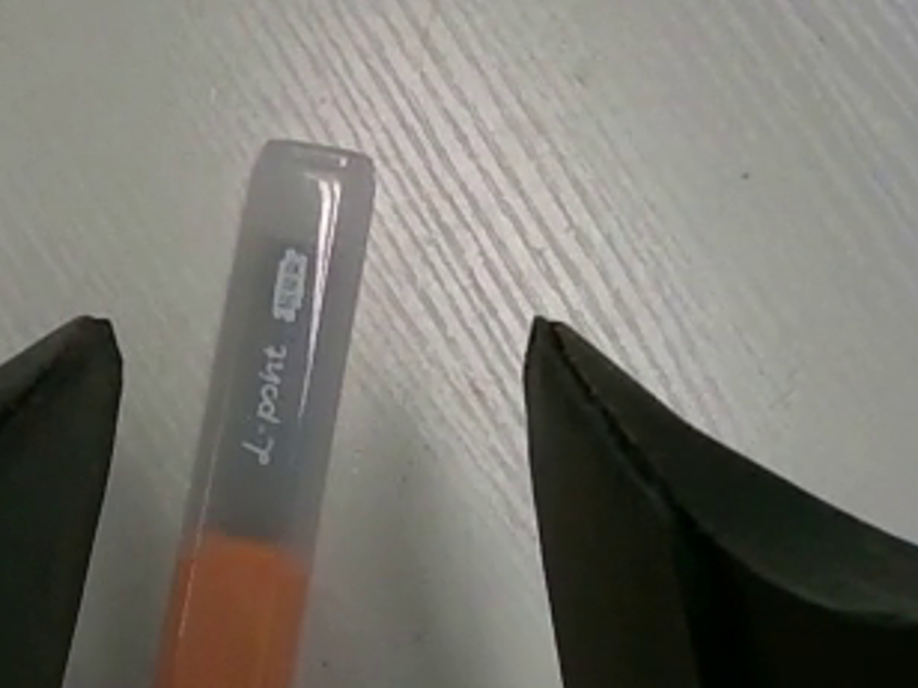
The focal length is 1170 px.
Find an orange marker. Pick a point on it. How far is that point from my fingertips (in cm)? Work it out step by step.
Where the fingertips would meet: at (321, 350), depth ≈ 14.9 cm
Orange marker: at (233, 620), depth ≈ 19.8 cm
Forward = object depth − fingertip depth = 19.8 − 14.9 = 4.9 cm
Right of the fingertips ≈ -1.7 cm
Down from the fingertips ≈ 5.2 cm
Straight-line distance = √(forward² + right² + down²) = √(4.9² + (-1.7)² + 5.2²) = 7.3 cm
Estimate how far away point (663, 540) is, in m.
0.08
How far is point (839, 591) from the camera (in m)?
0.07
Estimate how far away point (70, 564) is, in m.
0.13
